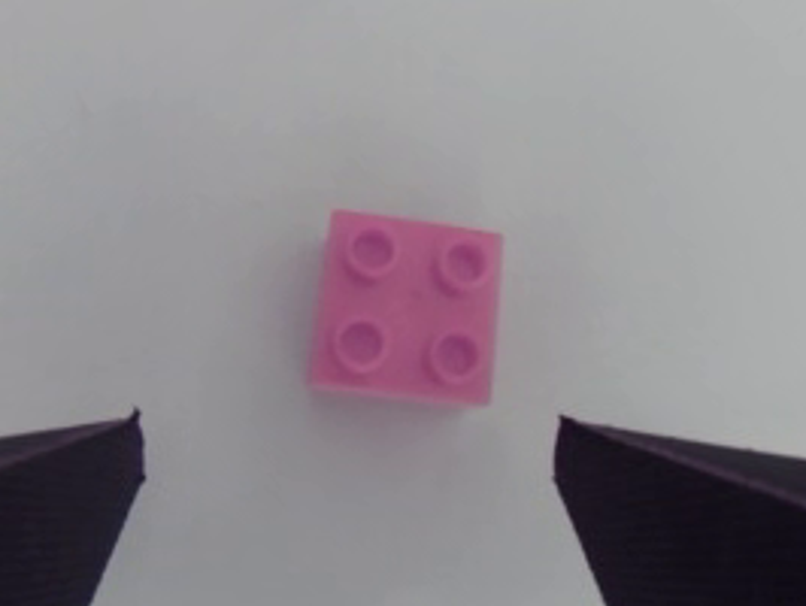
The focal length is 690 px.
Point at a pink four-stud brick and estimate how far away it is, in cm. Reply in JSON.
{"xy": [407, 289], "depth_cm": 11.7}
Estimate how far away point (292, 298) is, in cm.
13.6
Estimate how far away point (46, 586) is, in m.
0.073
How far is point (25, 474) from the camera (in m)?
0.070
